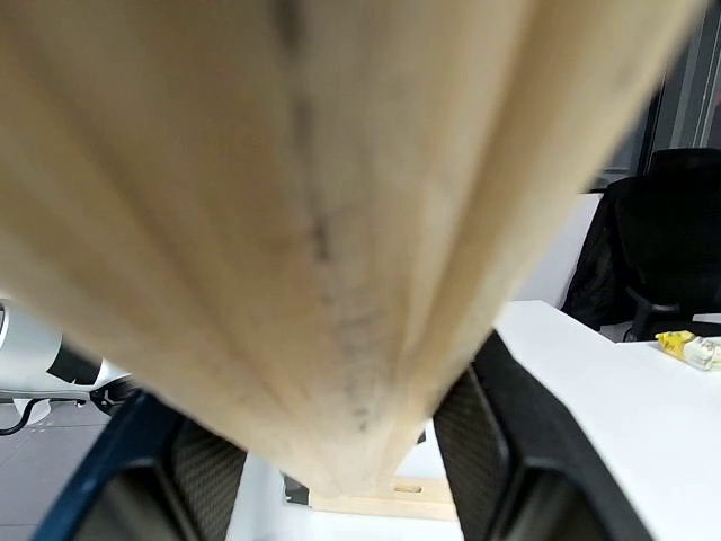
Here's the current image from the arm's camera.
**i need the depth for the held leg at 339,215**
About 4.6 centimeters from the camera.

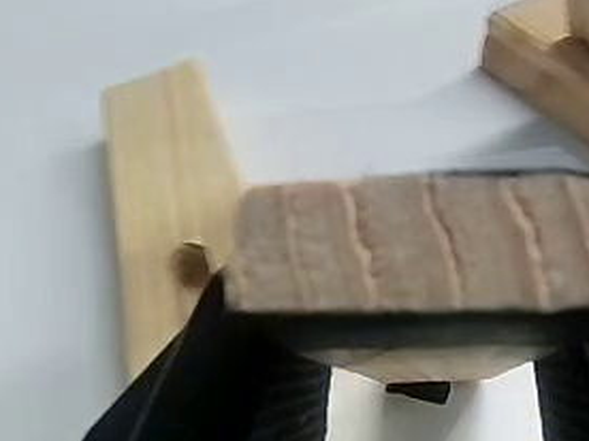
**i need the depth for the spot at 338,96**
About 24.9 centimeters from the camera.

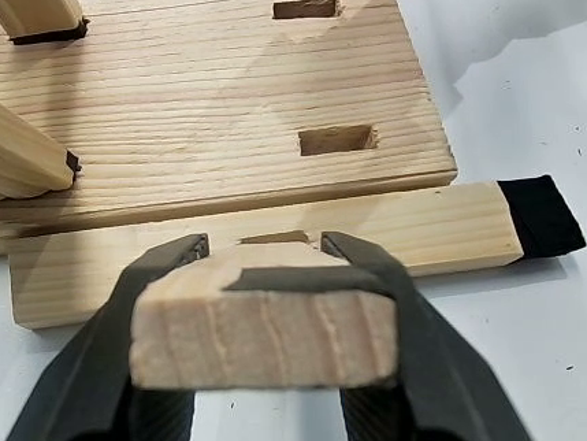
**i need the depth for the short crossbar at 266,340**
About 5.5 centimeters from the camera.

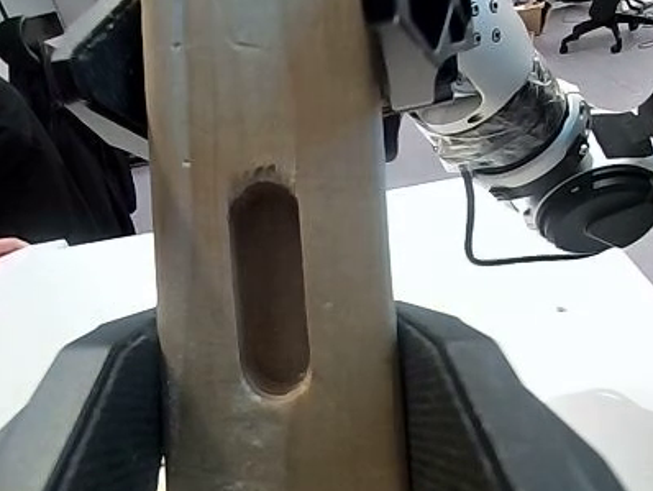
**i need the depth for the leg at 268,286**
About 8.2 centimeters from the camera.

